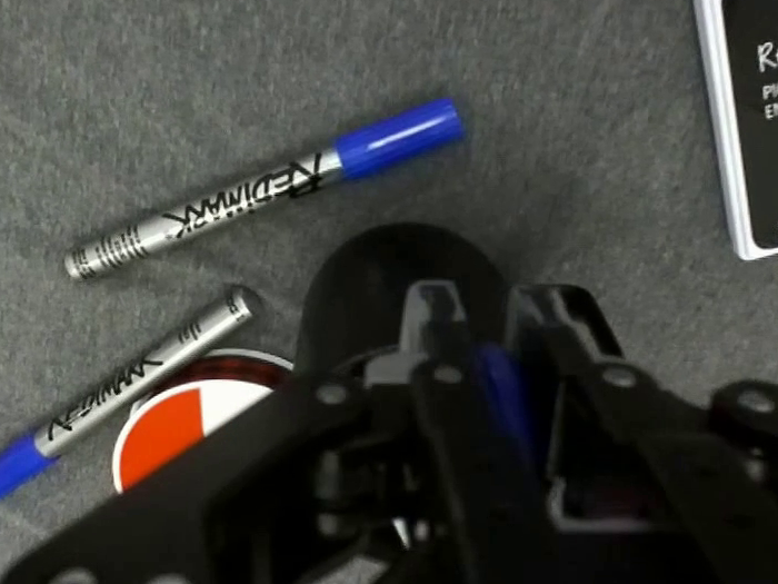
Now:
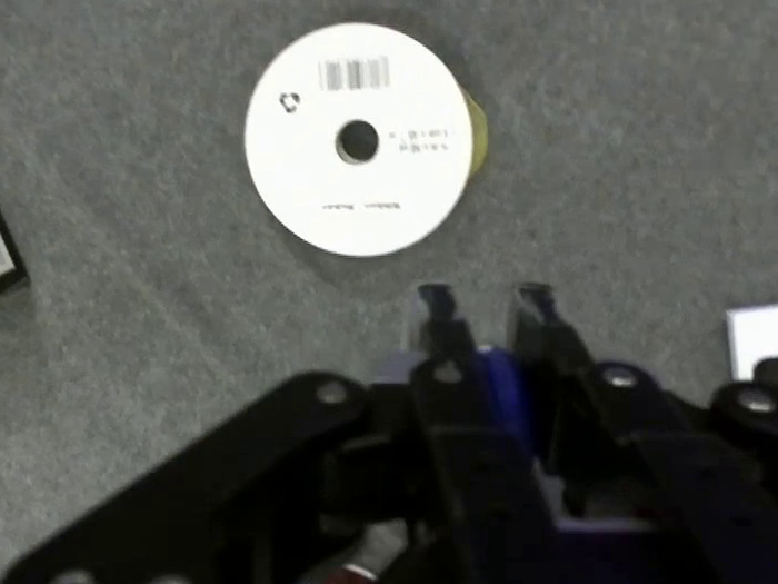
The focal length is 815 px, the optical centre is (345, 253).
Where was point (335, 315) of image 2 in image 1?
[159, 30]
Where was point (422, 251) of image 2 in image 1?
out of view
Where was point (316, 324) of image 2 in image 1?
[137, 47]
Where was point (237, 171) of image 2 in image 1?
out of view
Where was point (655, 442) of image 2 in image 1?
on the gripper
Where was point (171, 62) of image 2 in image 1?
out of view
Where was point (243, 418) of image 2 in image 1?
on the gripper
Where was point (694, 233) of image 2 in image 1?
out of view
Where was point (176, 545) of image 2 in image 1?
on the gripper
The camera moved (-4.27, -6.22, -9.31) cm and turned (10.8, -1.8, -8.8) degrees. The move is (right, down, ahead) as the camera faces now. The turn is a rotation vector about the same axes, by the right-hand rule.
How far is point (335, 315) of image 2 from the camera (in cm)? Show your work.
Same point in image 1: (159, 30)
Lens distortion: small
Corrected for the turn = (159, 30) rotated by (-10.8, 1.8, 8.8) degrees = (215, 167)
Parallax in y = 167 − 315 = -148 px
Pixels from centre = 167 − 253 = -86 px
Depth = (focal length × move down − pixels from centre × move ahead) ÷ parallax = (815 × (-6.22) − (-86) × (-9.31)) ÷ (-148) = (-5069.3 − 800.66) ÷ (-148) = -5869.96 ÷ (-148) = 39.7 cm
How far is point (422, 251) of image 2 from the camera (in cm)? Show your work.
Same point in image 1: out of view, so can't triangulate
Depth by eye ≈ 38.4 cm
